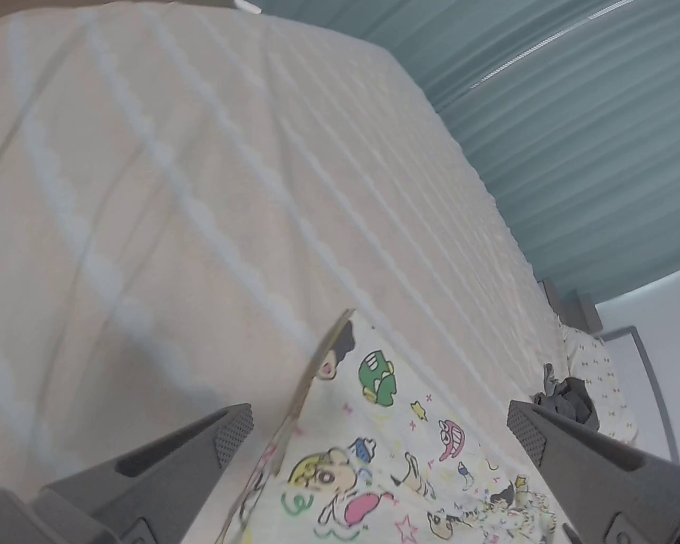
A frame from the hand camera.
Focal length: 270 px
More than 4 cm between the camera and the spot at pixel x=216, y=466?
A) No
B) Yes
B
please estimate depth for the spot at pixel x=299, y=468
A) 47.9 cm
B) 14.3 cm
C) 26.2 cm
B
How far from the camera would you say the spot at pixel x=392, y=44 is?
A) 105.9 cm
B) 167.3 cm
A
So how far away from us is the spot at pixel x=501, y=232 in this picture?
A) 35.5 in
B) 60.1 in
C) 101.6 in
A
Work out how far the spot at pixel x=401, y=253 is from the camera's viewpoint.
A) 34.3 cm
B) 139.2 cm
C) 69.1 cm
A
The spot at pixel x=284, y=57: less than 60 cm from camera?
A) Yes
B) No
A
